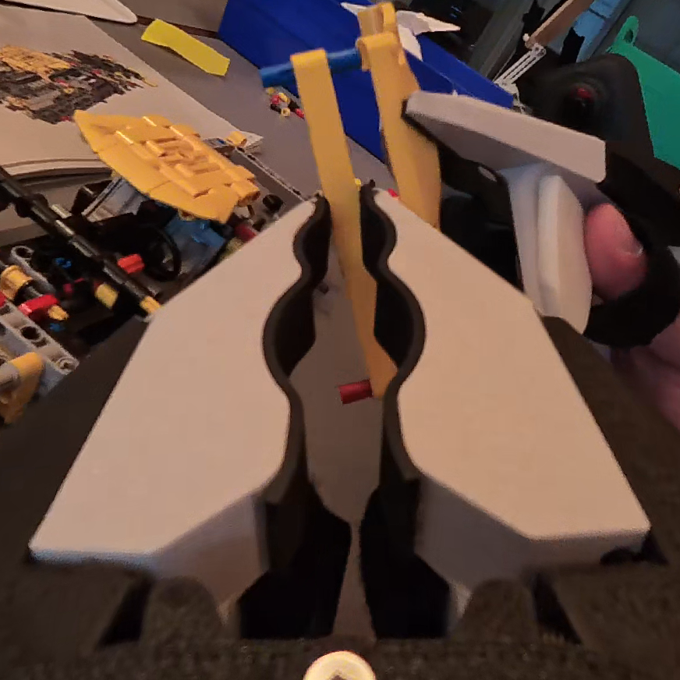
**Pixel (296, 430) from pixel (332, 281), distance, in centimetres? Digits only.**
29.2

**How much more depth does pixel (332, 281) have than pixel (452, 175), in centimetres? Digits only.**
19.5

**If you stretched a string from pixel (620, 386) straight to pixel (191, 94), how long would it be, in centimetres? Digits only.**
47.4

**Let me check the distance from pixel (231, 92) to pixel (452, 175). (Unit: centimetres) Digits only.**
42.3

**50 cm — is pixel (73, 248) closer than that to the camera?**
yes

**Could you estimate how far pixel (231, 92) is from the camera, in centimetres? Digits only.**
53.5

**Camera distance of pixel (620, 386), in centimetres? Digits only.**
8.4

